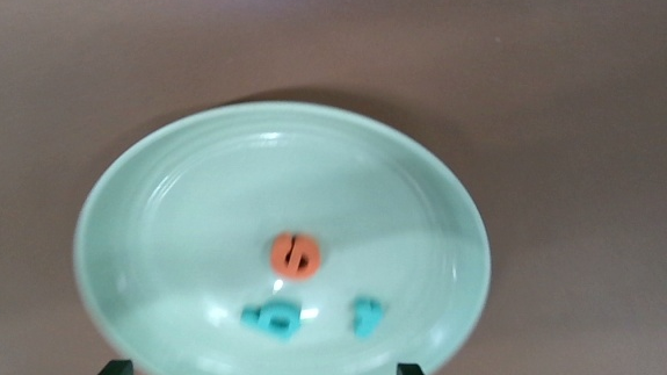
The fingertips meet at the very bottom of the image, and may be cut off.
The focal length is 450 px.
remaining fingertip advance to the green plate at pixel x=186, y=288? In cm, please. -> 8.7 cm
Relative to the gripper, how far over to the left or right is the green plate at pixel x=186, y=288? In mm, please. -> 51 mm to the left
